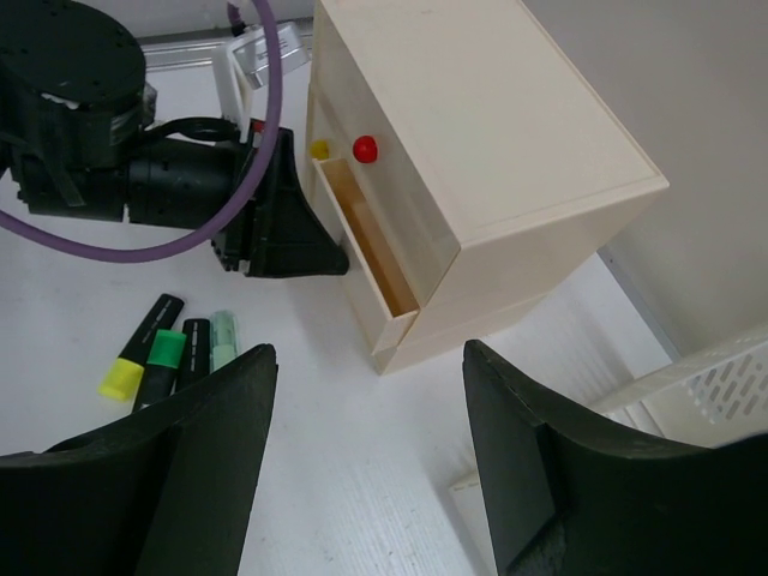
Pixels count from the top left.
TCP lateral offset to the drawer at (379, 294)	Right: 1 millimetre
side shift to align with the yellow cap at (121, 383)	Left: 221 millimetres
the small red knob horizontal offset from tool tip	Left: 9 millimetres
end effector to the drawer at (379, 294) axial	133 millimetres
